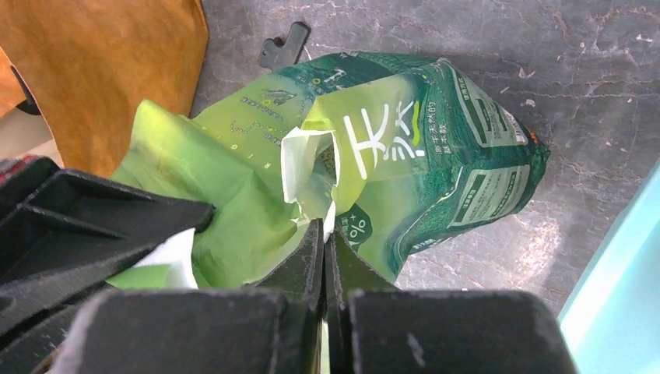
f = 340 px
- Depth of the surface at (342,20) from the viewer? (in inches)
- Close to 14in.
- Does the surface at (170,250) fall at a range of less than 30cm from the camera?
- Yes
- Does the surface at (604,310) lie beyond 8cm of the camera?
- Yes
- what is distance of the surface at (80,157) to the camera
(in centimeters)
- Close to 35cm.
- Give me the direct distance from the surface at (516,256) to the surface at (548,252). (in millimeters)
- They're about 28mm apart.
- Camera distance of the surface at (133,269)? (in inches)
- 6in from the camera.
